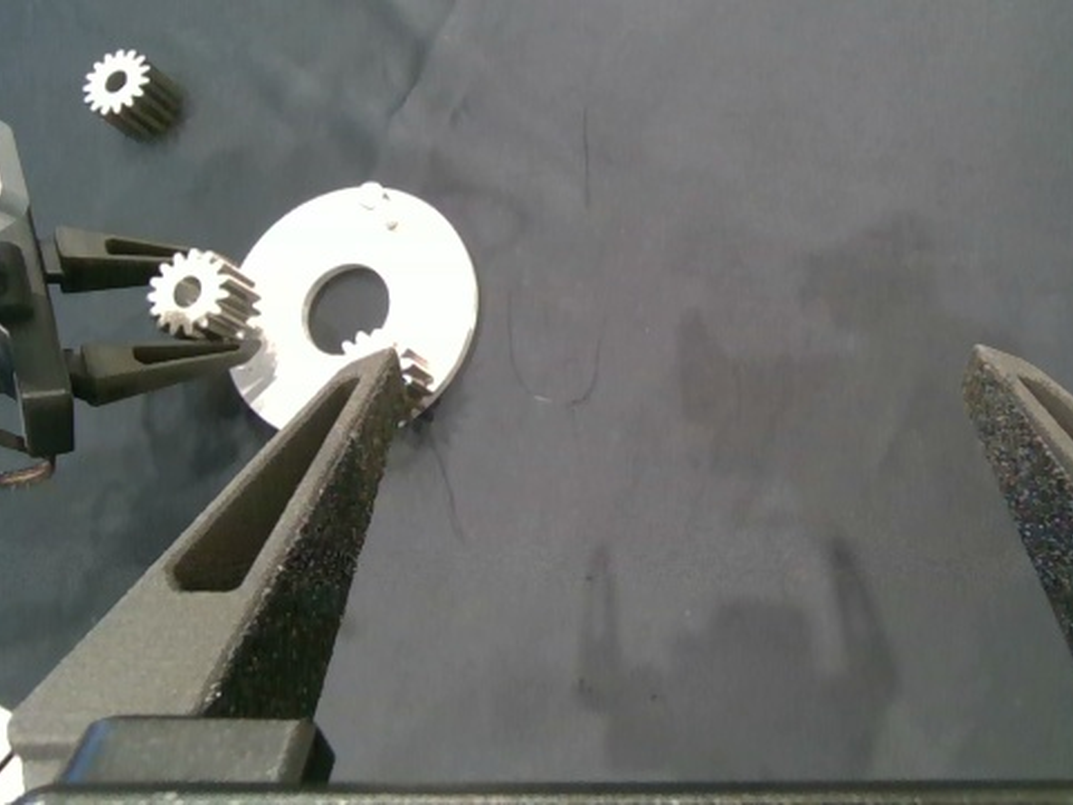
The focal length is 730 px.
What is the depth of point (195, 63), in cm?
44.4
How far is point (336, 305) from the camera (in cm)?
38.4
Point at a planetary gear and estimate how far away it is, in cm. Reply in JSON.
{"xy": [200, 298], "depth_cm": 34.0}
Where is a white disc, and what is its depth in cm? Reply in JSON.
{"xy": [369, 226], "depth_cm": 38.5}
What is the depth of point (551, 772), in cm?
31.4
